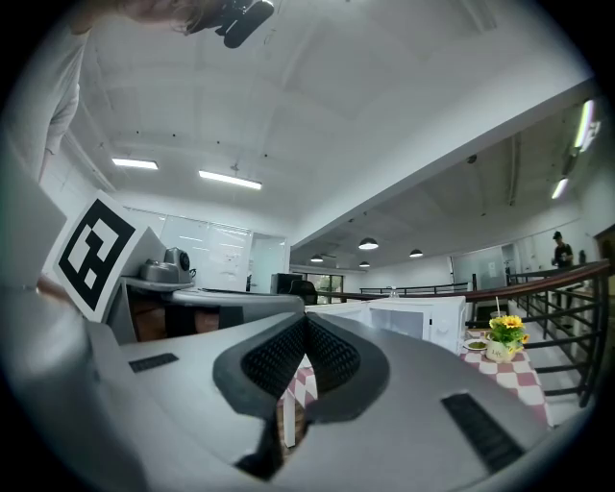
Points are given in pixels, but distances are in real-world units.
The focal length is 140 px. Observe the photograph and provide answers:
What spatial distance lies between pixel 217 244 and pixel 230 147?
7.392 ft

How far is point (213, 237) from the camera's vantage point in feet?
10.406

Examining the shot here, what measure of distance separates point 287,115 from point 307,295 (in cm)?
297.3

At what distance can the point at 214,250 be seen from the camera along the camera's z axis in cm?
312.7

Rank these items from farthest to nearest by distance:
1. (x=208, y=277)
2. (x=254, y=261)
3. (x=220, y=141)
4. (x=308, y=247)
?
(x=308, y=247)
(x=254, y=261)
(x=208, y=277)
(x=220, y=141)

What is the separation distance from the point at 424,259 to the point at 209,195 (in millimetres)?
7739

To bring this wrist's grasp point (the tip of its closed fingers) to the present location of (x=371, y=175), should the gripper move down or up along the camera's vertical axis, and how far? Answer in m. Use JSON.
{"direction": "up", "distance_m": 0.994}

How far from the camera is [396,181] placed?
1.382m

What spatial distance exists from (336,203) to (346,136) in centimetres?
137.9

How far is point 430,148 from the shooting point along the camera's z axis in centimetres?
101.8

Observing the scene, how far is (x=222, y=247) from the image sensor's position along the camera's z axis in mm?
3233

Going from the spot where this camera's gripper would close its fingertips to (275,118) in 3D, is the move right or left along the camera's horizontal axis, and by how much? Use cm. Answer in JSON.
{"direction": "left", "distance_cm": 59.7}

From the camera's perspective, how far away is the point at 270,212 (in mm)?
3976

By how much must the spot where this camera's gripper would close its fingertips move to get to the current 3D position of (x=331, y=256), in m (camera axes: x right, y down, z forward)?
(1.080, 0.488, 6.724)

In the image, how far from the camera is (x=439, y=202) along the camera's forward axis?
10.506 feet

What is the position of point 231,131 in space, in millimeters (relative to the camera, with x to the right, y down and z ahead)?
(-1532, -2252, 2223)

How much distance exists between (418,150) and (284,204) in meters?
3.589

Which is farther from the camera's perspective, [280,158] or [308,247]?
[308,247]

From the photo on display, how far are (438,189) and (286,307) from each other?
4.444 metres

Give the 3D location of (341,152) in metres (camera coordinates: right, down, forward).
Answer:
(0.635, -1.780, 2.470)

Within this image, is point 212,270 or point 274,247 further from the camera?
point 274,247

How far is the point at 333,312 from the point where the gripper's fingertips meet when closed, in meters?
0.548

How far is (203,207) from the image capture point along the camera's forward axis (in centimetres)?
316.5

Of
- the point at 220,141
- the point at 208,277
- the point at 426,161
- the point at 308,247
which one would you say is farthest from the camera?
the point at 308,247

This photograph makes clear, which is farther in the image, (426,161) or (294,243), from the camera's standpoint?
(294,243)

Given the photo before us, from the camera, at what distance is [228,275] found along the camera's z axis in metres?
3.166

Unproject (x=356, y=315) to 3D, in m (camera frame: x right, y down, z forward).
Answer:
(0.240, 0.352, 0.657)
